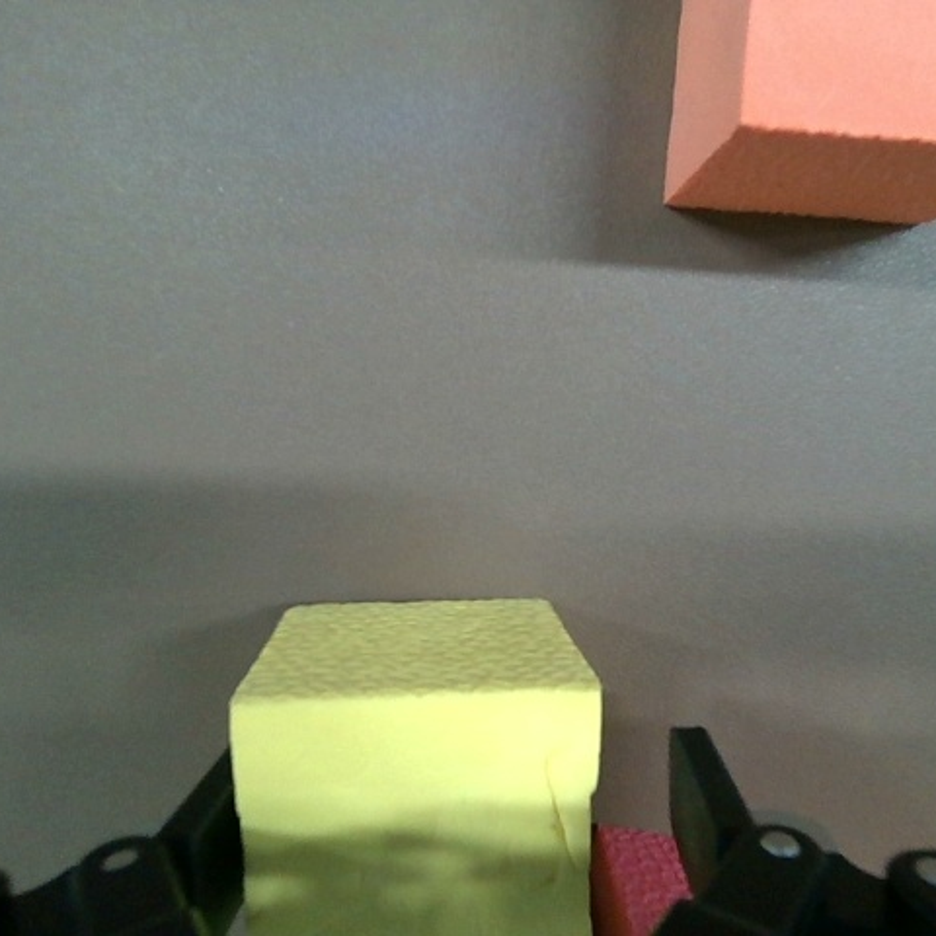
Operator: If you widened the canvas to add room next to the orange block at (907, 112) on the side away from the yellow block at (414, 741), which edge would you extend, right or left?
Robot: right
Operator: If the items were numbered upward starting from the bottom of the picture, which of the yellow block at (414, 741) or the orange block at (907, 112) gets the larger number?
Robot: the orange block
Operator: Is pulling the orange block at (907, 112) to the left in the photo a way to move it away from the yellow block at (414, 741)?
Robot: no
